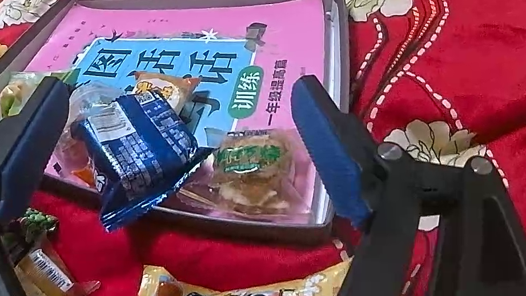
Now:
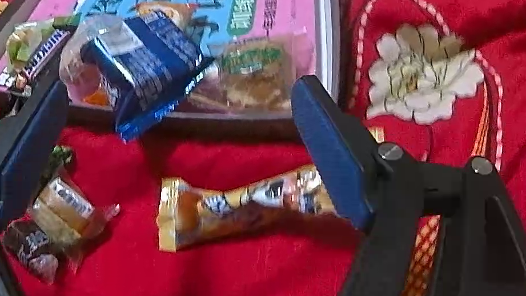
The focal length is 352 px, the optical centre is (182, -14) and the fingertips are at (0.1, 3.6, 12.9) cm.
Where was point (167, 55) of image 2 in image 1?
[160, 145]
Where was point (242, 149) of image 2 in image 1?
[229, 248]
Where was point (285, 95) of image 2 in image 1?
[281, 193]
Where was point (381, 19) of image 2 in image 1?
[392, 112]
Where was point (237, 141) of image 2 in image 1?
[227, 239]
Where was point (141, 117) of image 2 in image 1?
[127, 208]
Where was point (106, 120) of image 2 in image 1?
[92, 201]
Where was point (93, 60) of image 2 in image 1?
[82, 138]
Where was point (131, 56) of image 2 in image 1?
[121, 144]
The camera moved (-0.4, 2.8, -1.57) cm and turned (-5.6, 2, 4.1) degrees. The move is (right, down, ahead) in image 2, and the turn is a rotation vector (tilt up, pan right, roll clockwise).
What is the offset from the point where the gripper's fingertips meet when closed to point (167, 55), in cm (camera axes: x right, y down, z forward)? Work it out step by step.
Match in image 1: (160, 145)
Lens distortion: too large to triangulate
Estimated depth ≈ 18.8 cm
Right of the camera = (x - centre x) * depth / focal length = (167 - 182) * 18.8 / 352 = -0.8 cm
Down from the camera = (y - centre y) * depth / focal length = (55 - (-14)) * 18.8 / 352 = 3.7 cm
Offset = (right, down, depth) - fingertips = (-0.8, 3.7, 18.8) - (0.1, 3.6, 12.9) = (-0.9, 0.1, 5.9) cm
Between the fingers? no
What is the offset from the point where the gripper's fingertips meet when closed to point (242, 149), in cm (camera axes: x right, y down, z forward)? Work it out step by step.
Match in image 1: (229, 248)
Lens distortion: too large to triangulate
Estimated depth ≈ 16.1 cm
Right of the camera ≈ 3.0 cm
Down from the camera ≈ 8.1 cm
Offset = (right, down, depth) - fingertips = (3.0, 8.1, 16.1) - (0.1, 3.6, 12.9) = (2.9, 4.5, 3.2) cm
Between the fingers? no
